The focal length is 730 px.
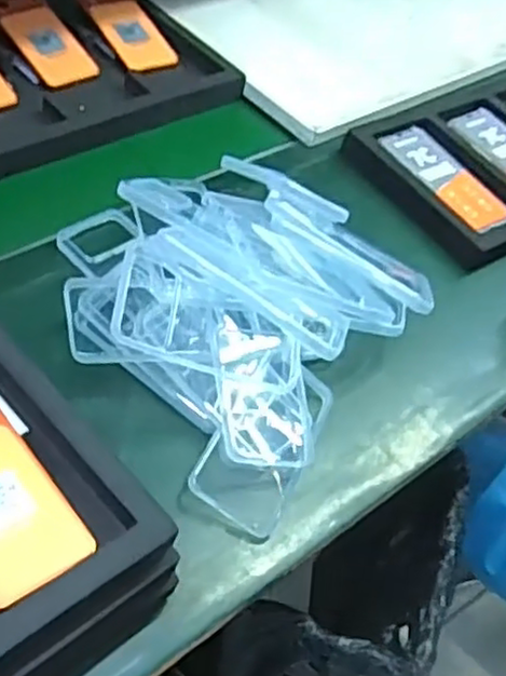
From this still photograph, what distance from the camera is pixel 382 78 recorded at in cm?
106.5

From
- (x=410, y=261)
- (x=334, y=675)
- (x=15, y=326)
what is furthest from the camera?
(x=410, y=261)

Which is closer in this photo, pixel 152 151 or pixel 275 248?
pixel 275 248

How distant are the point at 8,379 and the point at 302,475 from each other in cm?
25.7

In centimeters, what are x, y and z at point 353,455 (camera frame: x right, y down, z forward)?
(8.6, 10.4, 64.7)

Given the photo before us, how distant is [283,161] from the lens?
93.9 centimetres

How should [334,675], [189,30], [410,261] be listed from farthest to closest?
[189,30], [410,261], [334,675]

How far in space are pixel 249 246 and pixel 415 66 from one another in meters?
0.559

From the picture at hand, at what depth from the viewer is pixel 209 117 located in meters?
0.955

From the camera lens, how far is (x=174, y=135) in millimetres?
928

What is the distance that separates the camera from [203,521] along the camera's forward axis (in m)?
0.560

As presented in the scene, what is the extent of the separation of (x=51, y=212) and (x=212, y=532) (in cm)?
49.3

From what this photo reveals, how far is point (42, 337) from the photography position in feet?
2.125

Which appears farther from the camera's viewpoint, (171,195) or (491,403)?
(491,403)

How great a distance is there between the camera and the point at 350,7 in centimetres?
121.4

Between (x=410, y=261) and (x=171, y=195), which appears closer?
(x=171, y=195)

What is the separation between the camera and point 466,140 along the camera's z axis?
1.011 metres

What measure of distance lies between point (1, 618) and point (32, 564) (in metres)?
0.040

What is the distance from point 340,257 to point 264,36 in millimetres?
513

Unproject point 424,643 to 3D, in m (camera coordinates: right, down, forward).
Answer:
(0.171, 0.303, 0.712)

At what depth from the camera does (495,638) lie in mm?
1341

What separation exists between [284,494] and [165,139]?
499 millimetres

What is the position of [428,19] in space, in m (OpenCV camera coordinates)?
(0.252, -0.459, 1.228)
